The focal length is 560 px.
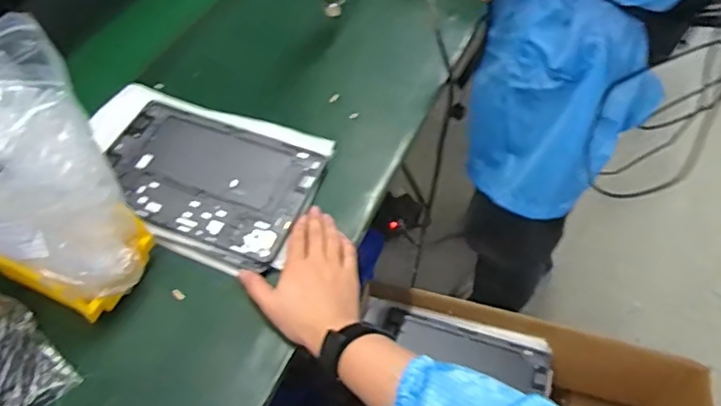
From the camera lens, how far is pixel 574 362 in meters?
0.92

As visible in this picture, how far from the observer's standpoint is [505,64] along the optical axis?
2.624ft

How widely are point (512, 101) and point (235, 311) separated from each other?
494mm

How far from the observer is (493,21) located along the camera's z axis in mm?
816

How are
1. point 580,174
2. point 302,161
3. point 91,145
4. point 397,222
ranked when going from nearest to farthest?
point 91,145 < point 302,161 < point 580,174 < point 397,222

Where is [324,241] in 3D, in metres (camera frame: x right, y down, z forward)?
(-0.040, 0.042, 0.601)

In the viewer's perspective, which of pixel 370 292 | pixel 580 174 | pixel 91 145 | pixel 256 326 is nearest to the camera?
pixel 91 145

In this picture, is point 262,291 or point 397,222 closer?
point 262,291

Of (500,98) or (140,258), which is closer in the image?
(140,258)

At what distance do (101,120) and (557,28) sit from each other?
589 mm

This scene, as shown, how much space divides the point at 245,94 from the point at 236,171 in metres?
0.15

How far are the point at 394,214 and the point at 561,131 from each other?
27.59 inches

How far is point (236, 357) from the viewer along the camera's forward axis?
0.53 m

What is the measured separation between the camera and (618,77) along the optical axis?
764 millimetres

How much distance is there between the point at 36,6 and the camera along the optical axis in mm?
903

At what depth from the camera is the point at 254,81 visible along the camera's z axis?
0.77 meters

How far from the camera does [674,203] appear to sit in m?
1.44

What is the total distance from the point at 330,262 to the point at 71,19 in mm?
705

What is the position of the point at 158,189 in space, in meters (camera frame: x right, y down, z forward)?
(-0.239, -0.015, 0.643)

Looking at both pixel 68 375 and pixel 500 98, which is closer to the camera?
pixel 68 375

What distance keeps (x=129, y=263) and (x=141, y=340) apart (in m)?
0.08

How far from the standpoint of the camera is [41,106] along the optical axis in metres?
0.41

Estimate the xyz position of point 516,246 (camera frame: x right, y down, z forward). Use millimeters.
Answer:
(286, 82, 1045)
